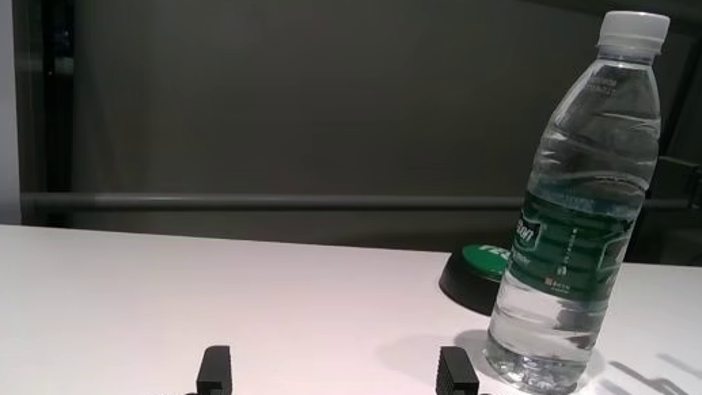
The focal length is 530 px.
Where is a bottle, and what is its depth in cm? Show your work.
Position in the image: (598, 151)
Endpoints: (519, 386), (643, 14)
Size in the image = √((643 − 519)² + (386 − 14)²) = 392 px
True size ≈ 21.5 cm
Depth = focal length × true size / size in the image = 530 × 21.5 / 392 = 29.1 cm
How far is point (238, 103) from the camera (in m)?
0.853
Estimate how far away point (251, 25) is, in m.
0.815
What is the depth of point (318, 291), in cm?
40.6
